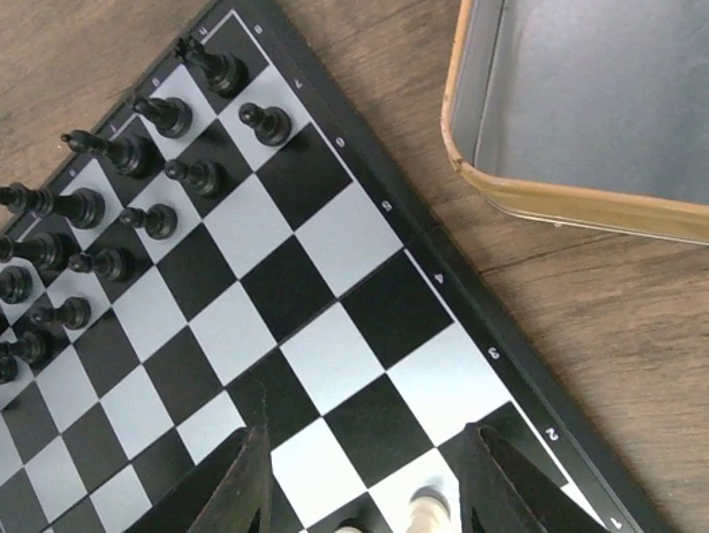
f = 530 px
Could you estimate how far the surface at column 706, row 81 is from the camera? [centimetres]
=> 16.9
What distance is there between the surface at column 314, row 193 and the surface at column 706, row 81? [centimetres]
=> 13.9
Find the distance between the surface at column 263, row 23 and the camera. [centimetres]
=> 21.7
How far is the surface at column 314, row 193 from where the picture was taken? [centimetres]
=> 20.6
